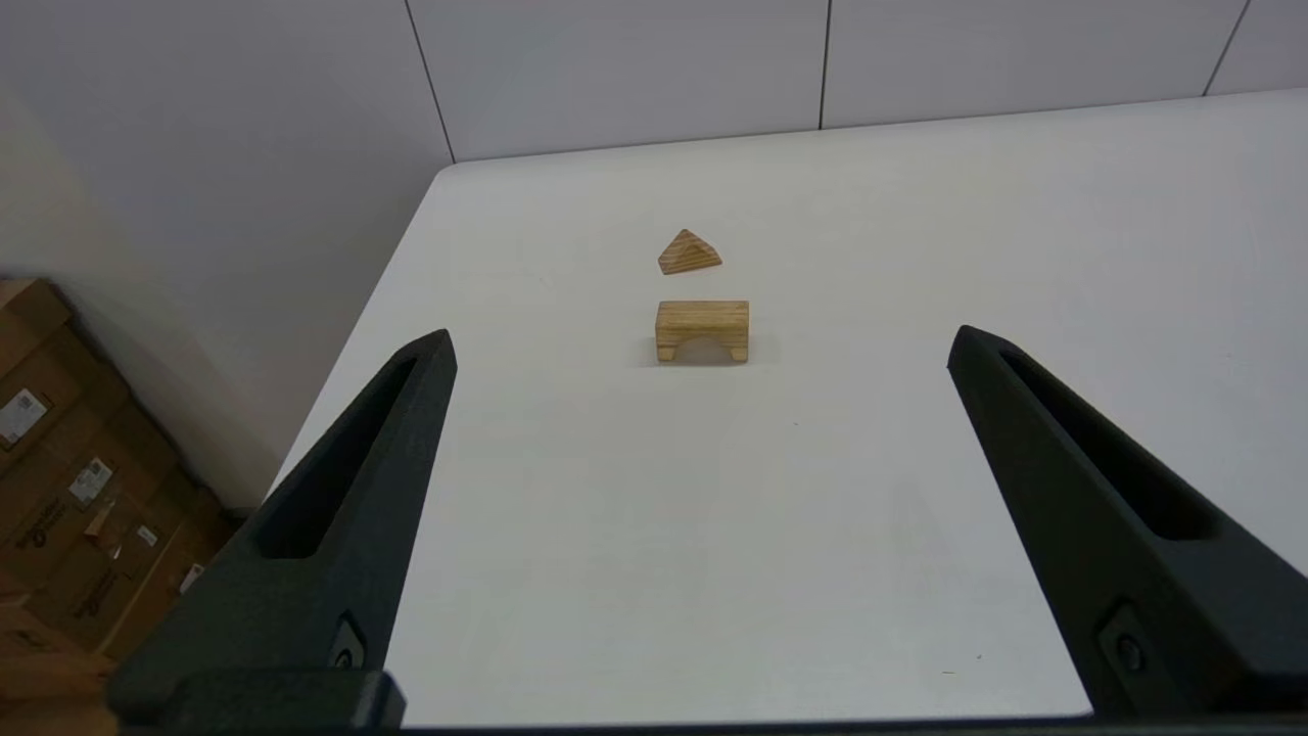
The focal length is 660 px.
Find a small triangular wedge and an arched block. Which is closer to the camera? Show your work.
Small triangular wedge: pixel (688, 253), depth ≈ 52.3 cm
Arched block: pixel (703, 331), depth ≈ 42.4 cm
Comparison: 42.4 < 52.3
Closer: arched block
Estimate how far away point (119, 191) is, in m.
0.745
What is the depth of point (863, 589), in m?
0.310
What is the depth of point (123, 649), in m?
0.992
